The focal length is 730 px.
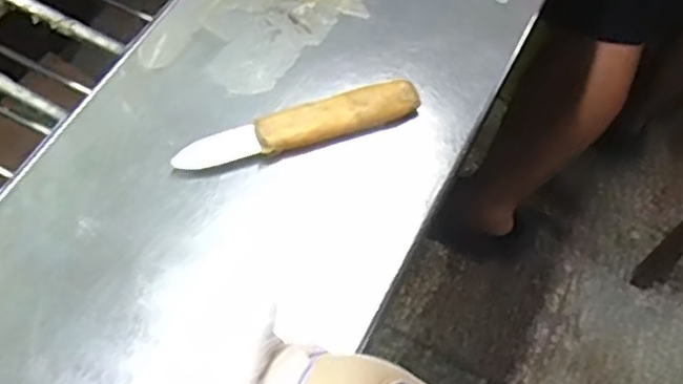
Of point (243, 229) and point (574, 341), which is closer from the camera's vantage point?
point (243, 229)

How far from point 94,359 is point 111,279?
0.047 m

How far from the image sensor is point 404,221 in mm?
451

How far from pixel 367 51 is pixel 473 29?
84 mm

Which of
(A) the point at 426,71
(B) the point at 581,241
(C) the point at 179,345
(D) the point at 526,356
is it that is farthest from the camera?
(B) the point at 581,241

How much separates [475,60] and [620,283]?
2.816 ft

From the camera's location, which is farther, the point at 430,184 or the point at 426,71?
the point at 426,71

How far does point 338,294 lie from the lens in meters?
0.422

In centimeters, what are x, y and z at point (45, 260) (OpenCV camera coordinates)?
(-17.3, 4.0, 42.4)

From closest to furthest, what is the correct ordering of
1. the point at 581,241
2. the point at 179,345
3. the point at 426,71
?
the point at 179,345
the point at 426,71
the point at 581,241

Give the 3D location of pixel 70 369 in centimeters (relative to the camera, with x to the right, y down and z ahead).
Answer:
(-14.6, 9.6, 39.3)

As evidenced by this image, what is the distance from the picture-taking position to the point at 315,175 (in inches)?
18.04

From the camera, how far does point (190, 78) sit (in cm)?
49.4

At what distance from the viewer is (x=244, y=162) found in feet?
1.497

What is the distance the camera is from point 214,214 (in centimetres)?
44.0

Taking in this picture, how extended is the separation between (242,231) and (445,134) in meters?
0.149

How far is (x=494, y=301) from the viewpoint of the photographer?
1194 millimetres

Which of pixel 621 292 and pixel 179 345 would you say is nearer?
pixel 179 345

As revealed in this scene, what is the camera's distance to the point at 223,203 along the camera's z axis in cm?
44.5

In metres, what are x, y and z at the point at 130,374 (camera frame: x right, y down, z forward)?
(-0.114, 0.098, 0.392)

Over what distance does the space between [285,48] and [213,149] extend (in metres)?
0.100

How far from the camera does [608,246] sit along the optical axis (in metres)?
1.277

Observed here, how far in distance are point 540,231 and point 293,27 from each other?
857 mm
